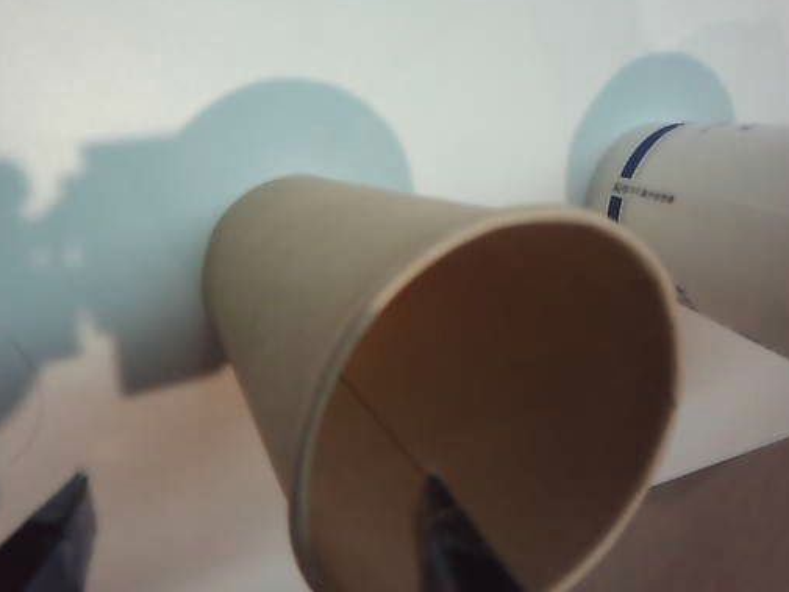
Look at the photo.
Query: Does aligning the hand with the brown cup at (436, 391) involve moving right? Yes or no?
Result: yes
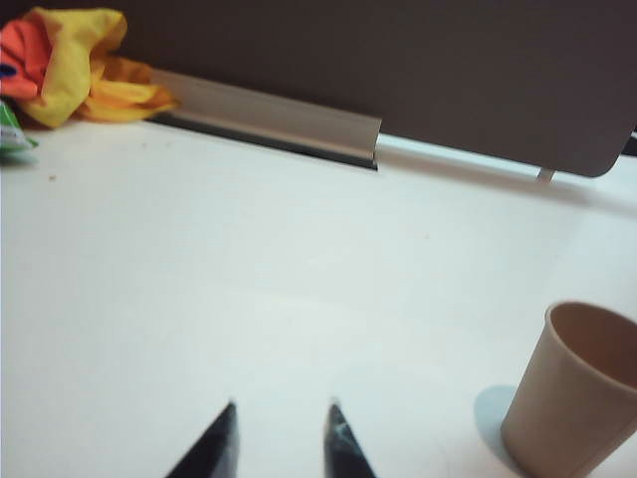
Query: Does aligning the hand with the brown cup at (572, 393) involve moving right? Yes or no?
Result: yes
